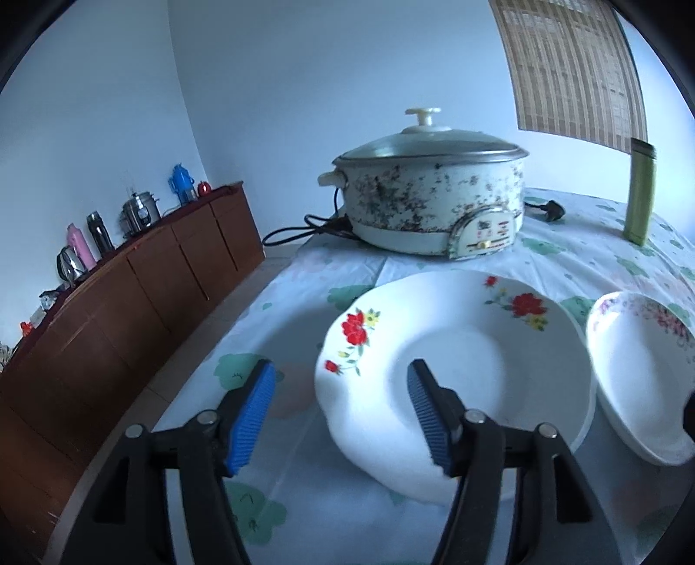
Going straight from the surface at x=239, y=177 to the surface at x=201, y=303 covers 1.1 metres.
The camera depth at the surface at x=354, y=139 is 1.5 metres.
The distance between the camera and the surface at x=306, y=143 comes out to 1.7 metres.
The vector from the surface at x=306, y=143 to the surface at x=159, y=226 has a length of 1.2 metres.
